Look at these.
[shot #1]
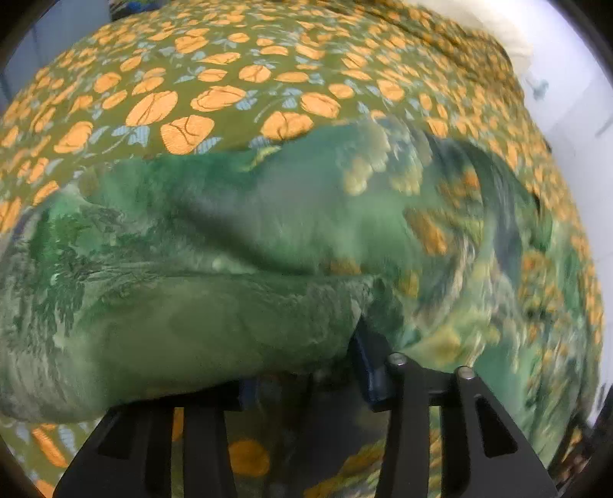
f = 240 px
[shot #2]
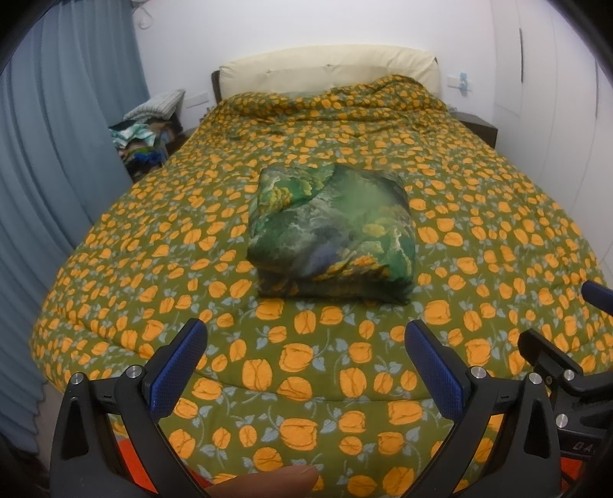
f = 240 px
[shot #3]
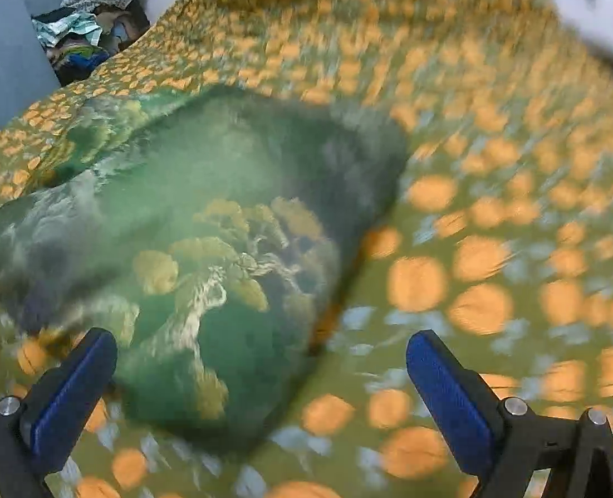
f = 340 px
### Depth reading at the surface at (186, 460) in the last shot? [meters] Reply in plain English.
Close to 0.168 m.

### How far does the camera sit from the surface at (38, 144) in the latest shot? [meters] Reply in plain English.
0.564 m.

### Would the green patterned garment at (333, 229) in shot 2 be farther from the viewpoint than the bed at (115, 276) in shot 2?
Nope

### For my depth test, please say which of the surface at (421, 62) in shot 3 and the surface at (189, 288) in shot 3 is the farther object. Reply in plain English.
the surface at (421, 62) in shot 3

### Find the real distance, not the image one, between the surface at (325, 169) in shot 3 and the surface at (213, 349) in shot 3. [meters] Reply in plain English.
Around 0.137 m, point to point.

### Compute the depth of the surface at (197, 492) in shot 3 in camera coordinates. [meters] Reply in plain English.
About 0.153 m from the camera.

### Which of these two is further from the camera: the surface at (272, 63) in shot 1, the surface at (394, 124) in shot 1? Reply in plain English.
The surface at (272, 63) in shot 1 is more distant.

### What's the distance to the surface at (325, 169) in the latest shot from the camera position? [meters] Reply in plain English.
It's 0.226 m away.

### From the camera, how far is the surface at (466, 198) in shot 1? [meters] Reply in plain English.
Maybe 0.130 m.

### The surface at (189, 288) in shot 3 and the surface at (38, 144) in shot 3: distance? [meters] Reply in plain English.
approx 0.715 m

